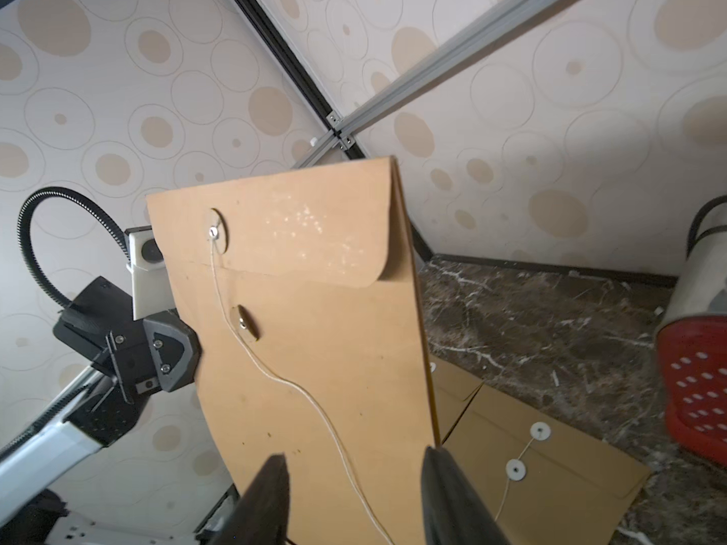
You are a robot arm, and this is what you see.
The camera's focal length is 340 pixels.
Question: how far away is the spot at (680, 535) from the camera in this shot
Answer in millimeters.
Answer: Approximately 333 millimeters.

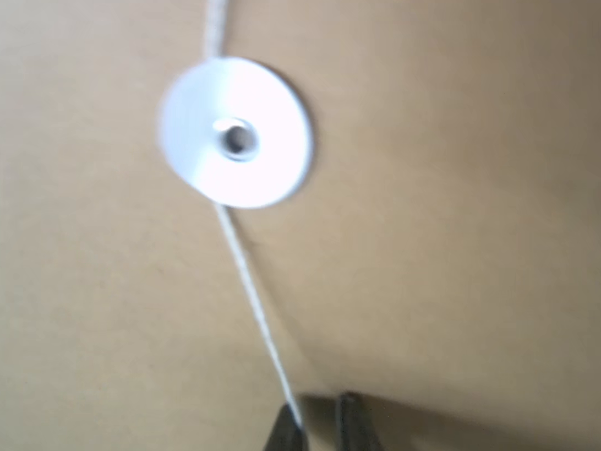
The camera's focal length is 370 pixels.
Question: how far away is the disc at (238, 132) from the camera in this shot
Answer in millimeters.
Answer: Approximately 68 millimeters.

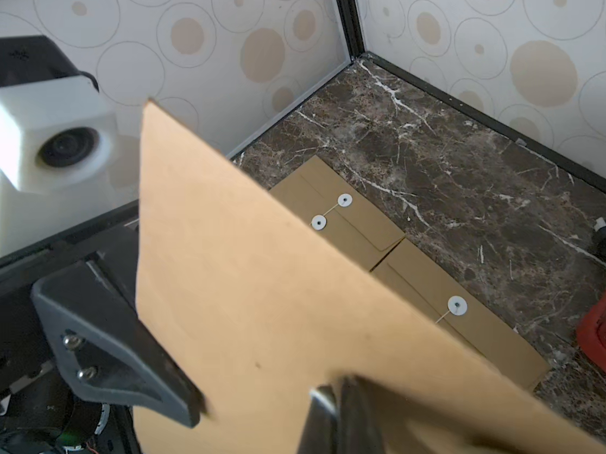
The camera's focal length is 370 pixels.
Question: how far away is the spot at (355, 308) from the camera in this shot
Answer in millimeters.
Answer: Approximately 77 millimeters.

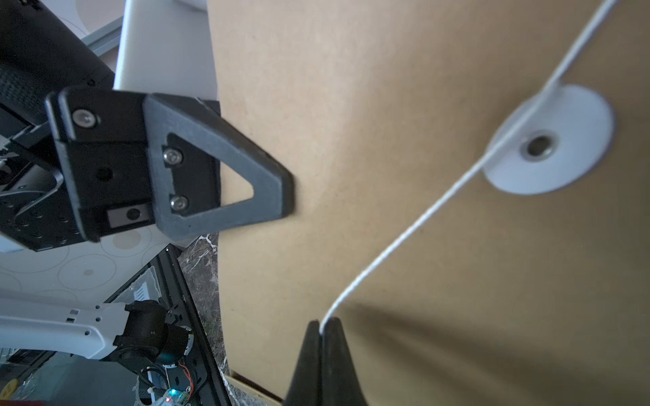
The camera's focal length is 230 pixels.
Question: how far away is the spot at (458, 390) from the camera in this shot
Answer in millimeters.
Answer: Approximately 91 millimeters.

